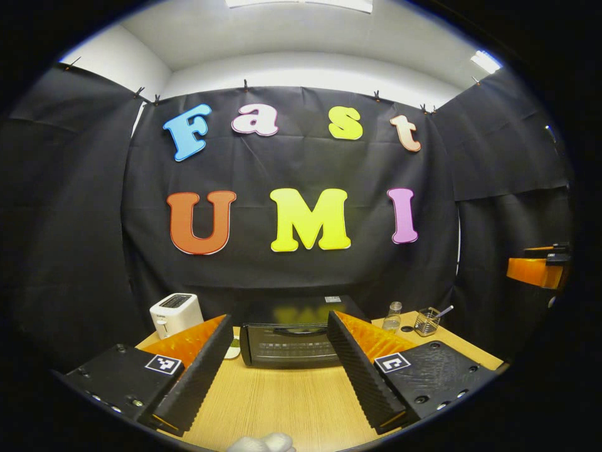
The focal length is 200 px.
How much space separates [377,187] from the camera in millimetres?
844

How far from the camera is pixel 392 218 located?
84.3cm

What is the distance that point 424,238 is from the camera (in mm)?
840

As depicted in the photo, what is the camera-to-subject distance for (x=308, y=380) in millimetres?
368

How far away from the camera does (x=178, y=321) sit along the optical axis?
0.468m

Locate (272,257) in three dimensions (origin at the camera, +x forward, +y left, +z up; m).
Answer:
(0.769, 0.111, -0.138)

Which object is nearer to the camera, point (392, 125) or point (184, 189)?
point (184, 189)

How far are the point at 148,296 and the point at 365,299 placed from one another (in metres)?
0.992

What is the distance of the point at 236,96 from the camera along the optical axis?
81.9 centimetres

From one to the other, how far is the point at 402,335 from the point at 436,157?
987 mm

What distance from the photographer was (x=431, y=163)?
86.0 centimetres

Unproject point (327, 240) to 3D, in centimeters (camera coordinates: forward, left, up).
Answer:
(80.3, -10.8, -6.7)

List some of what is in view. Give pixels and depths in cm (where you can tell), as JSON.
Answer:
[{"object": "spoon", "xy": [446, 311]}, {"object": "white toaster", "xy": [175, 314], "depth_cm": 46.2}, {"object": "black electric oven", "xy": [290, 344], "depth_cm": 40.6}]

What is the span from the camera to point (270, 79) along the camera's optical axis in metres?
0.848

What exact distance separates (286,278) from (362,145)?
2.511ft

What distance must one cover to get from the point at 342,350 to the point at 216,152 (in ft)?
3.001

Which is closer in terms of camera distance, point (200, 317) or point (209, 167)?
point (200, 317)

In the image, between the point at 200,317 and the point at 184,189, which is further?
the point at 184,189
